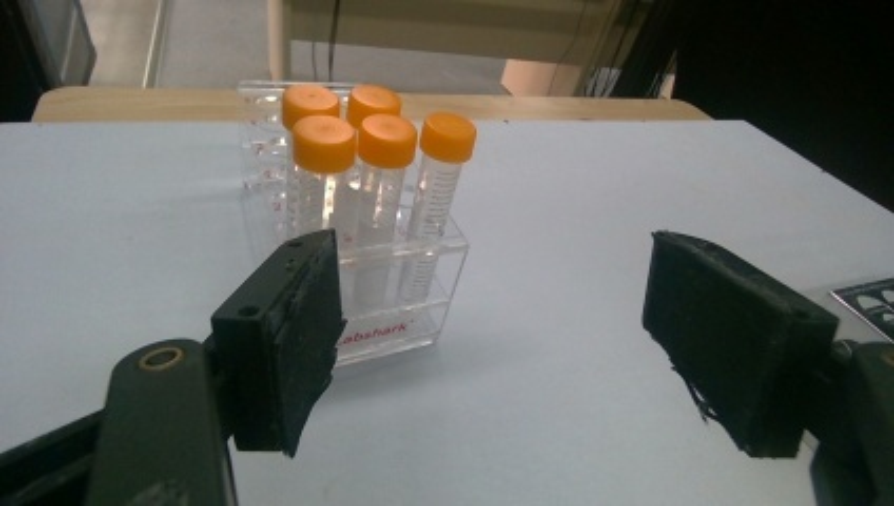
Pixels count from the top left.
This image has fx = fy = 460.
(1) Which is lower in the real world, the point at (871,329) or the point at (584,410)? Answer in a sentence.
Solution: It's the point at (584,410).
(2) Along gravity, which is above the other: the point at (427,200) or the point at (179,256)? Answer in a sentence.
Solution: It's the point at (427,200).
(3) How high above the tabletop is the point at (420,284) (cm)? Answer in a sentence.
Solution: It's 4.5 centimeters up.
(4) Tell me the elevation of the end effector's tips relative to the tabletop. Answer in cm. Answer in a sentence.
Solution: The tips are 12.1 centimeters up.
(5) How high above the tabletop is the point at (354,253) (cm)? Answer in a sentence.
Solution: It's 7.2 centimeters up.
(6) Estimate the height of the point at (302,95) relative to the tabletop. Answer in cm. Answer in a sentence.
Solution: Its height is 12.2 centimeters.
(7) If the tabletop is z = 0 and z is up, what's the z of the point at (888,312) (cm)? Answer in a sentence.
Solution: It's 7.4 centimeters up.
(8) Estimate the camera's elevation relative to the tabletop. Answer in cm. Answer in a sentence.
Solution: It's 20.0 centimeters up.
